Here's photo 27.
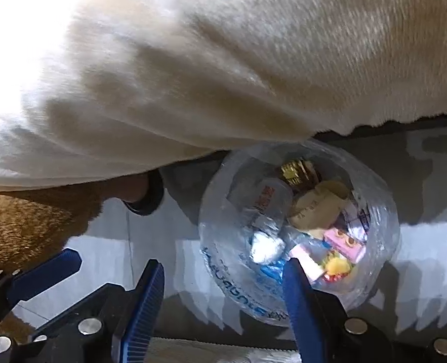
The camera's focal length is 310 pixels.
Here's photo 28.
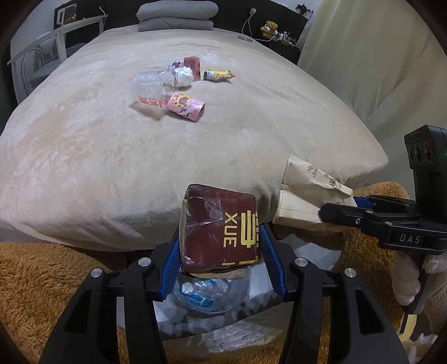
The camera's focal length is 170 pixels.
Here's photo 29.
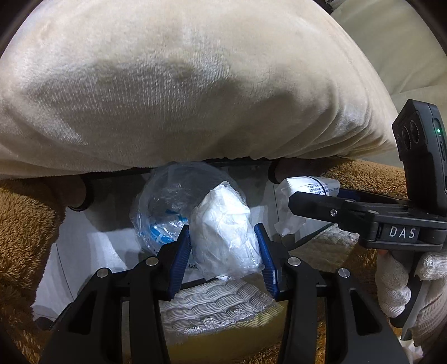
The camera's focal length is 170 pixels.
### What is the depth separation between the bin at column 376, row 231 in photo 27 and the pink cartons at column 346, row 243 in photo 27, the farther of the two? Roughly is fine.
I'd say 4in.

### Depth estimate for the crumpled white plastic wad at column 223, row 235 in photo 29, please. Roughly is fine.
I'd estimate 3in.

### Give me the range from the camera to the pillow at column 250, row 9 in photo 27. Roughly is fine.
Approximately 3in.

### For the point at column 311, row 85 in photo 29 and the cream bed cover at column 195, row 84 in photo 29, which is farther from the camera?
The point at column 311, row 85 in photo 29 is the farther one.

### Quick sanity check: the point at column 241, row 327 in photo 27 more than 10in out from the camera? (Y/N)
Y

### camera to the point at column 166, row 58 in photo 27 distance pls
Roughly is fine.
Around 4in.

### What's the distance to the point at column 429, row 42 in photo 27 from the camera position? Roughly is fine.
3in.

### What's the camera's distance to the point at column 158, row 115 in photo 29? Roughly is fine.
It's about 4in away.

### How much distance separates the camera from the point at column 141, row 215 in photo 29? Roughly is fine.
It's about 12in away.

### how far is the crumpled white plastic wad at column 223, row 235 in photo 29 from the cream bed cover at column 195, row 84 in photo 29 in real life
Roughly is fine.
About 3in, straight-line.

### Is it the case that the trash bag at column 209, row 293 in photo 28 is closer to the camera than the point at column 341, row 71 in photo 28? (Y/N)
Y

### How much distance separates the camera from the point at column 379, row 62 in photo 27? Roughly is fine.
The depth is 4in.

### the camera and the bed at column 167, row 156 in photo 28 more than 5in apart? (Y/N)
Y

